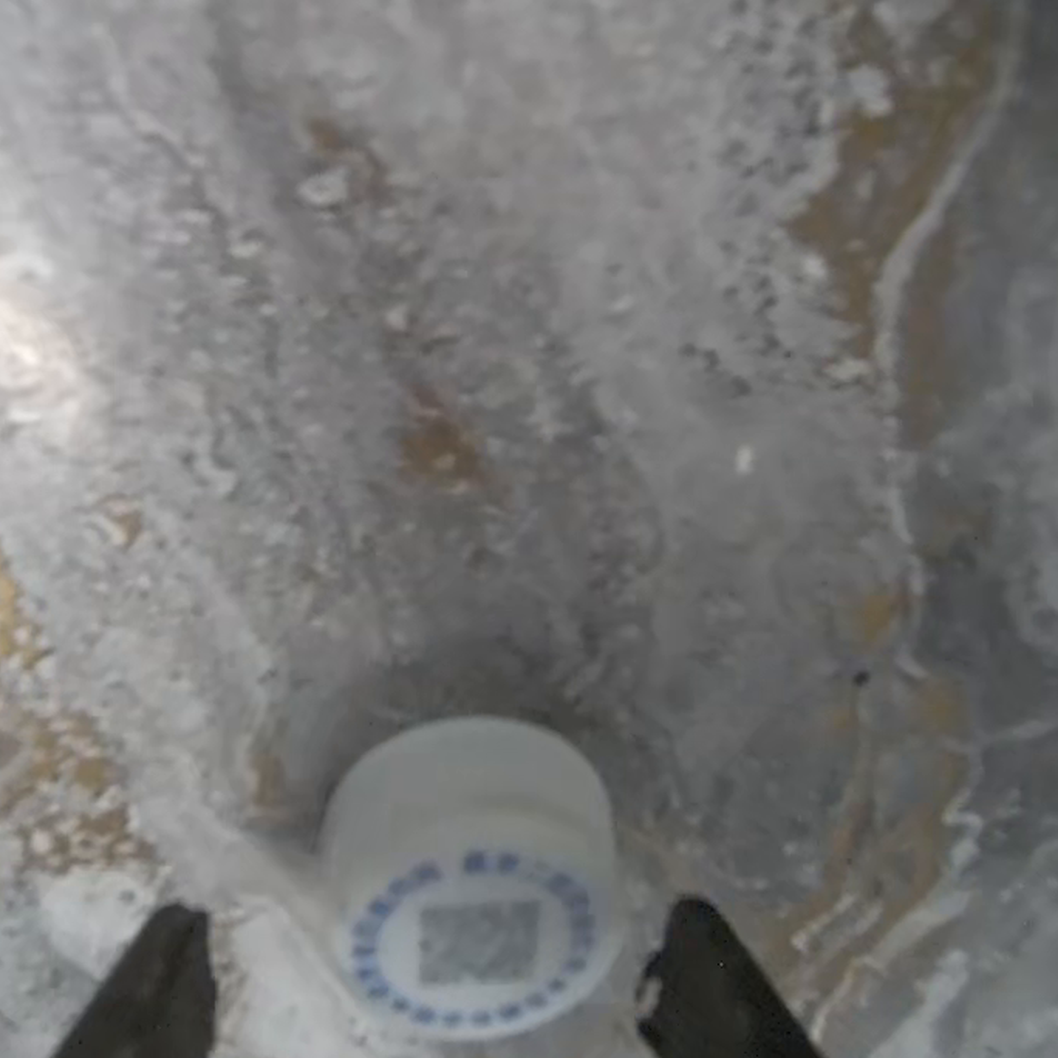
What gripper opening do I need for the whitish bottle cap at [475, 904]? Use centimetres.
2.9 cm
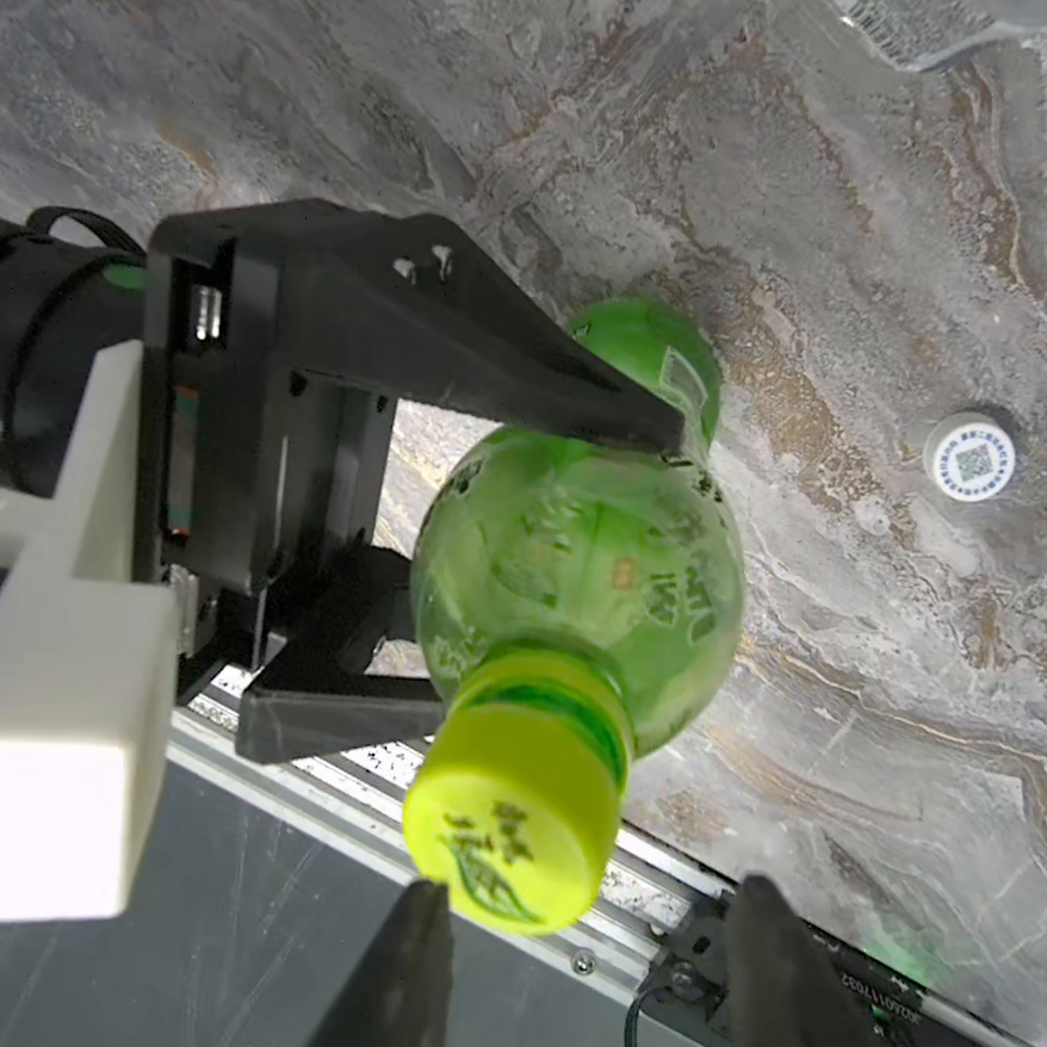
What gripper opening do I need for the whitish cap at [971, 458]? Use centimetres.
3.3 cm
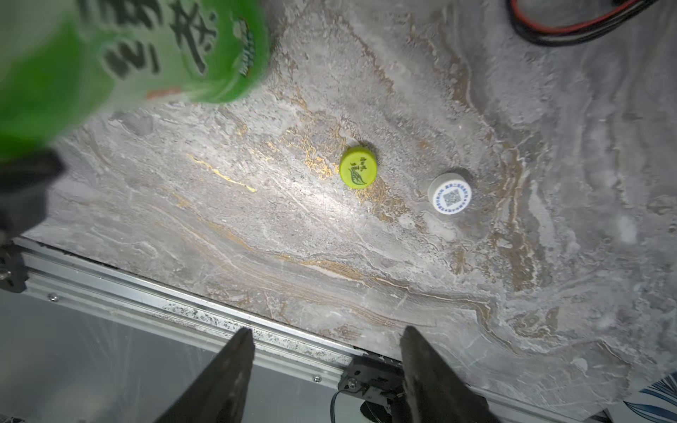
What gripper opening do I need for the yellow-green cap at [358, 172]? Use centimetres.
3.0 cm
